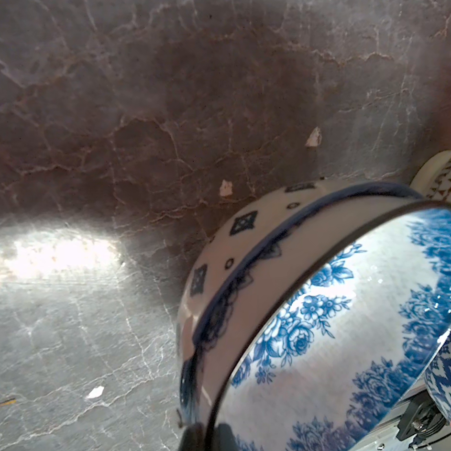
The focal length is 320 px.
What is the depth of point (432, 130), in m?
0.181
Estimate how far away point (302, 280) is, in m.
0.075
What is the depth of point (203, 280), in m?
0.103
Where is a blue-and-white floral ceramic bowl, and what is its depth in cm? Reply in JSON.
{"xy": [321, 329], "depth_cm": 16.2}
